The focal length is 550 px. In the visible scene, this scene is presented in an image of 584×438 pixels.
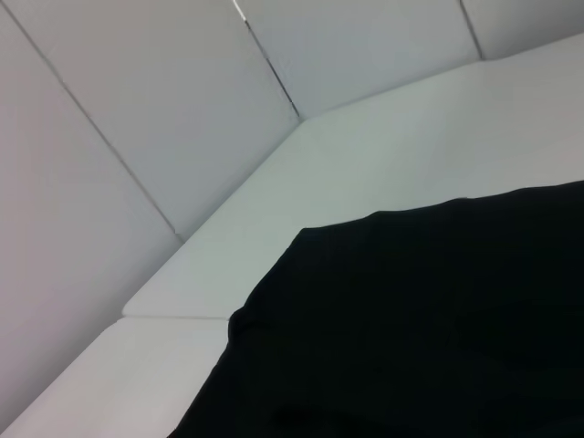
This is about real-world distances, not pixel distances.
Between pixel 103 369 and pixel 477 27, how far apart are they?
731 millimetres

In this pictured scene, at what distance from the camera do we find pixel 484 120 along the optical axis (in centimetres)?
72.3

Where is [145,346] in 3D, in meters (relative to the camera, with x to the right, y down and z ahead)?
(-0.192, 0.159, 0.704)

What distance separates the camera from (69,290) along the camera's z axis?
2.757ft

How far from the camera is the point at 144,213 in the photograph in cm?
92.9

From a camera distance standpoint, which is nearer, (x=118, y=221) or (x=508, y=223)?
(x=508, y=223)

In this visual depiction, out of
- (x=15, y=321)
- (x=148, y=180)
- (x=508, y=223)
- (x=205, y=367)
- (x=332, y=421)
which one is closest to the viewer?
(x=332, y=421)

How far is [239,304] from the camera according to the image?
663mm

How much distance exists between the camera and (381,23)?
0.945 meters

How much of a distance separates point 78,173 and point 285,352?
502 millimetres

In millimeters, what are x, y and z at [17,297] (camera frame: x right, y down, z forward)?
(-396, 109, 791)

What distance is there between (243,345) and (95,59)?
55.4 centimetres

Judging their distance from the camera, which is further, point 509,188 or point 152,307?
point 152,307

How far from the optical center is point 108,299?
2.888 ft

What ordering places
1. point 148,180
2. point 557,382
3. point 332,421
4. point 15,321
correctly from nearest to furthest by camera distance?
point 557,382
point 332,421
point 15,321
point 148,180

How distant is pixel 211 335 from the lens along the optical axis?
63.8cm

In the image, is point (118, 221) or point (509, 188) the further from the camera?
point (118, 221)

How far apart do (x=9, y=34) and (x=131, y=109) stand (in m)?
0.202

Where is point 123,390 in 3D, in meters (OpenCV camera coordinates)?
(-0.200, 0.195, 0.641)

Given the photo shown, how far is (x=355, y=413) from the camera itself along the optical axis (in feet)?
1.371

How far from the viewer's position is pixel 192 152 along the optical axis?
99.5cm

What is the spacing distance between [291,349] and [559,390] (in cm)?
24.8

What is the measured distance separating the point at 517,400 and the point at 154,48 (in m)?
0.818
